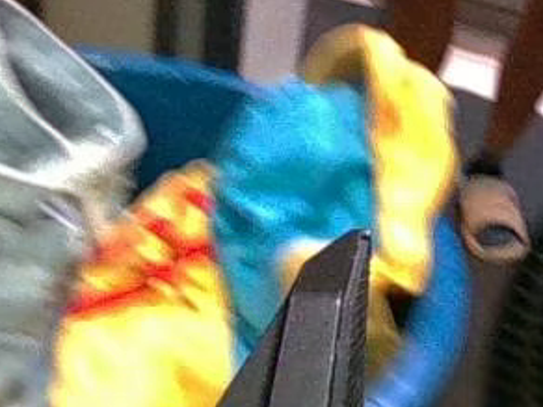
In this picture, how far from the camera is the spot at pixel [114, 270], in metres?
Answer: 0.369 m.
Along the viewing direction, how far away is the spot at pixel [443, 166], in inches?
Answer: 12.7 in.
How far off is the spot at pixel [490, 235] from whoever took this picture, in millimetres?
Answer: 1284 mm.
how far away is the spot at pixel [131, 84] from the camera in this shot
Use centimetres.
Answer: 43.1 cm.
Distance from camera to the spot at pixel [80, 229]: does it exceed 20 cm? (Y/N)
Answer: Y.
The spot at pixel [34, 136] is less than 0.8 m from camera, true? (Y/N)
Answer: Y.
